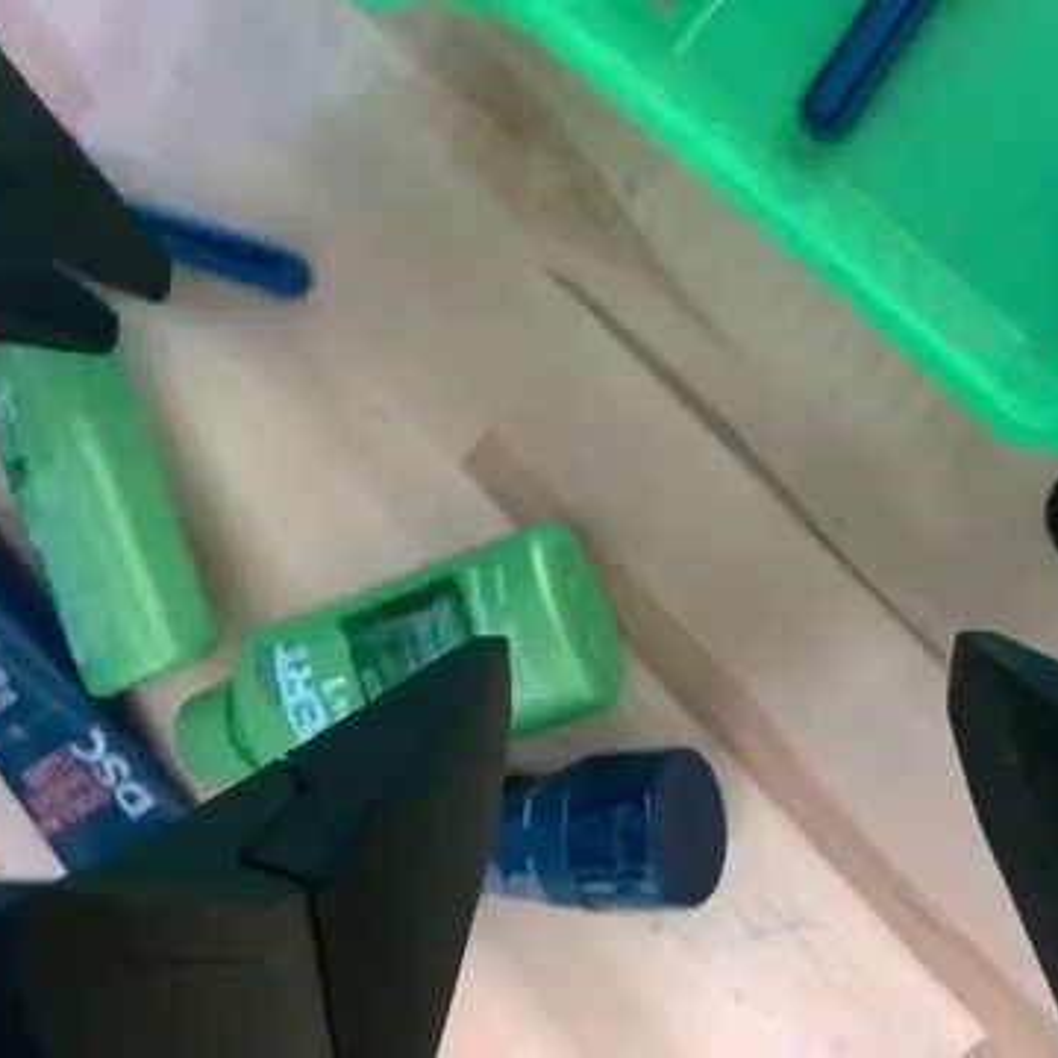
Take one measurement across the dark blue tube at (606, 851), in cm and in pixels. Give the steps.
Actual span ≈ 2.7 cm
Endpoints: (606, 753), (606, 909)
Apparent span = 909 - 753 = 156 px
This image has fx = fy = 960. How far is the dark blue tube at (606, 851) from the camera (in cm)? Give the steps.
Distance = focal length * actual span / apparent span = 960 * 2.7 / 156 = 16.6 cm
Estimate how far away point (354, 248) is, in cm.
20.8
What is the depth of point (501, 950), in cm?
21.4
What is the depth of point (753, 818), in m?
0.193
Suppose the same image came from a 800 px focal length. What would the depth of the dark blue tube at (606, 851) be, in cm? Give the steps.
Distance = focal length * actual span / apparent span = 800 * 2.7 / 156 = 13.8 cm
